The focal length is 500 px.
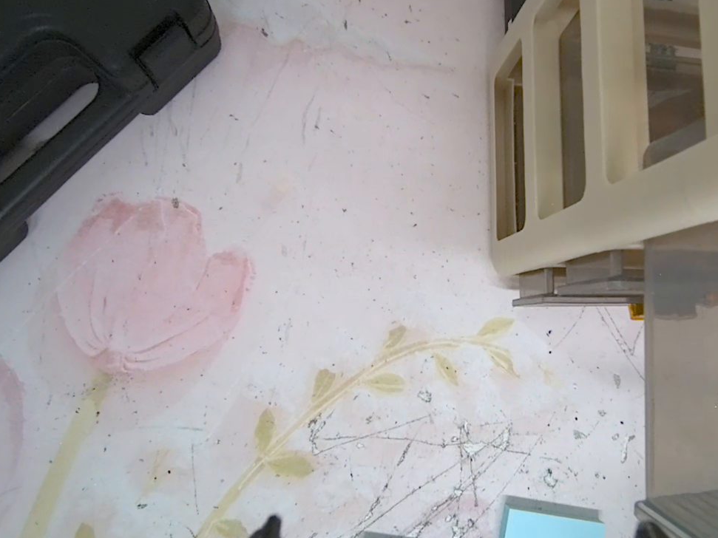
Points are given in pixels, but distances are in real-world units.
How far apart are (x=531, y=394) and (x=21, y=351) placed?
1.074 feet

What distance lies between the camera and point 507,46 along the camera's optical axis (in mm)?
327

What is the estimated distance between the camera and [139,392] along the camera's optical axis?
1.128ft

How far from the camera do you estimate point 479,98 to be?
1.227 feet

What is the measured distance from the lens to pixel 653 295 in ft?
0.618

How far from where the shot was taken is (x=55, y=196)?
0.354 meters

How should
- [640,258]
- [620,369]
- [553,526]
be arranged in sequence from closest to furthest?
[640,258] < [553,526] < [620,369]

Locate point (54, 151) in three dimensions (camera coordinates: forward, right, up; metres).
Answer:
(0.314, -0.162, 0.060)

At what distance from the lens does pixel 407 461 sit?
344mm

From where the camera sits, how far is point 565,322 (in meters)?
0.358

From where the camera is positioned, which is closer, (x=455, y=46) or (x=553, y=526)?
(x=553, y=526)

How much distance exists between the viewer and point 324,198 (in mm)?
361

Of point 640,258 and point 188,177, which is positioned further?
point 188,177

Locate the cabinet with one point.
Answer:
[640,164]

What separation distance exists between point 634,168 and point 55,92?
0.328 metres

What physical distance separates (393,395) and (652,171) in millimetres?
233

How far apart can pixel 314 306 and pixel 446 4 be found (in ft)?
0.781

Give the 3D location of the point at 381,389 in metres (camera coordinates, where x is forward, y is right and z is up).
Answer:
(0.349, 0.018, -0.079)
